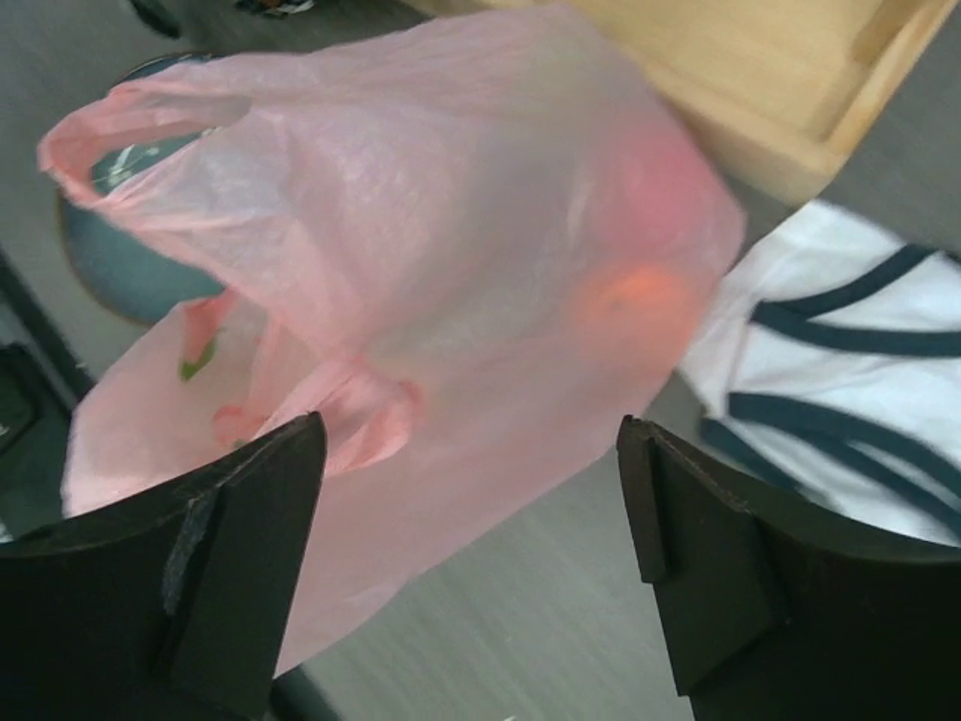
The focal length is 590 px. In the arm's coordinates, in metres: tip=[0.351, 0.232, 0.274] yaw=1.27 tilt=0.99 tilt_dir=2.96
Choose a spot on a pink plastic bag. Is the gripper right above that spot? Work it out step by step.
Pink plastic bag: pixel (469, 239)
Spot straight below the gripper: (542, 426)
Gap right in the picture ≈ -0.024 m
Gap up in the picture ≈ 0.088 m
Picture right, in the arm's axes = (cos(yaw), sin(yaw)) = (cos(1.27), sin(1.27)) = (0.296, 0.955)
Picture up, in the arm's axes = (-sin(yaw), cos(yaw)) = (-0.955, 0.296)
Move = gap right × picture right + gap up × picture up = -0.024 × (0.296, 0.955) + 0.088 × (-0.955, 0.296) = (-0.091, 0.003) m
Target = tip + move = (0.351, 0.232) + (-0.091, 0.003) = (0.260, 0.235) m
Distance to move = √((-0.091)² + 0.003²) = 0.091 m
Lined up (within 0.02 m)? 0.091 ≥ 0.02, so no
